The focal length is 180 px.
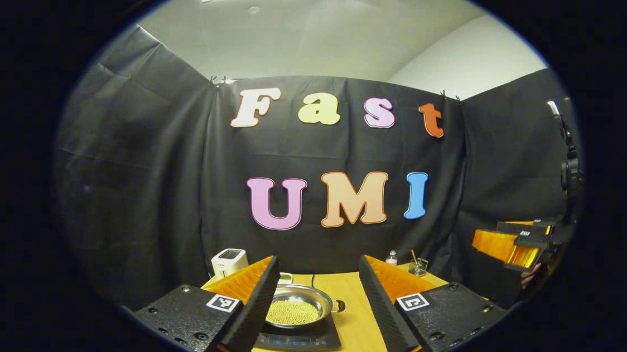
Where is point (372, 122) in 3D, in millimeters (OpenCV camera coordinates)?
(317, -326, 882)

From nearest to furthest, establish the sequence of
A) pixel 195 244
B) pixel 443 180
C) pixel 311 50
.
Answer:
pixel 195 244 → pixel 443 180 → pixel 311 50

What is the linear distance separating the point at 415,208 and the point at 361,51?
5.132 feet

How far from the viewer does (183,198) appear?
2.288 ft

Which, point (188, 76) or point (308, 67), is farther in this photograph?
point (308, 67)

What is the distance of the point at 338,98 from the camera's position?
0.911m

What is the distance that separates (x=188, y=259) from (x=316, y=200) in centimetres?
75.0

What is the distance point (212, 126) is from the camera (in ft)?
2.874

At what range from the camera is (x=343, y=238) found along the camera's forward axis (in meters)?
0.822

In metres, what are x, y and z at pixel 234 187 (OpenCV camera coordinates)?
(-0.398, 0.067, 0.836)

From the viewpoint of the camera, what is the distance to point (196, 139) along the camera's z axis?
0.817m

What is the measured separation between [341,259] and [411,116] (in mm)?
1012

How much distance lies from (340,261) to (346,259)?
0.104ft

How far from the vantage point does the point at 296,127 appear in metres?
0.888

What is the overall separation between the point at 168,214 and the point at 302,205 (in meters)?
0.657

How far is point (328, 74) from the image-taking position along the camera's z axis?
140.8 centimetres

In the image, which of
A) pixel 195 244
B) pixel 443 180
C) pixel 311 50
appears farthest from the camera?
pixel 311 50

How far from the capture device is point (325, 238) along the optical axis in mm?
818

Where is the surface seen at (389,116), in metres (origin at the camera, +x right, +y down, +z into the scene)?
(0.424, -0.383, 0.892)

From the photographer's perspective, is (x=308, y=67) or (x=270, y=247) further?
(x=308, y=67)

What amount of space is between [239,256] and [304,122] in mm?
808

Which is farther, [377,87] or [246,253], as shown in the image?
[377,87]

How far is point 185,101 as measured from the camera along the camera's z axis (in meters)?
0.721
